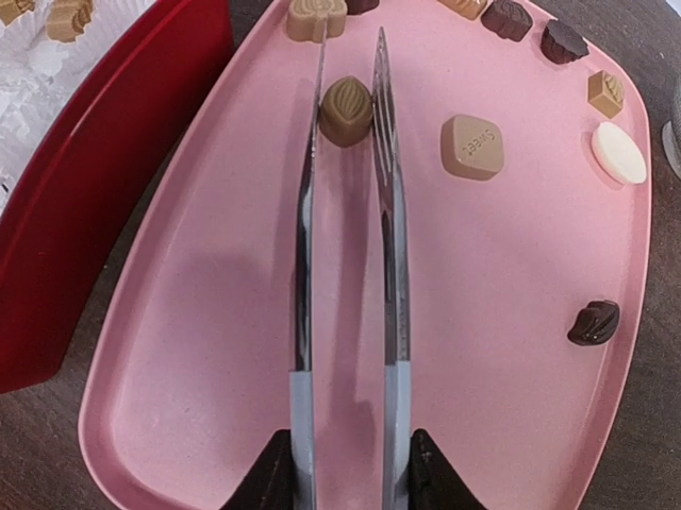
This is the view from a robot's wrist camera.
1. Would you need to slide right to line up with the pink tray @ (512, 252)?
Yes
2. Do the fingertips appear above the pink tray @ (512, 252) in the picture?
No
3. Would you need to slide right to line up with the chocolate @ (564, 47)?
Yes
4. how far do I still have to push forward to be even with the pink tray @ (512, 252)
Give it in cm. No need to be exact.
7 centimetres
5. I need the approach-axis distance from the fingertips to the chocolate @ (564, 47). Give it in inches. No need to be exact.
5 inches
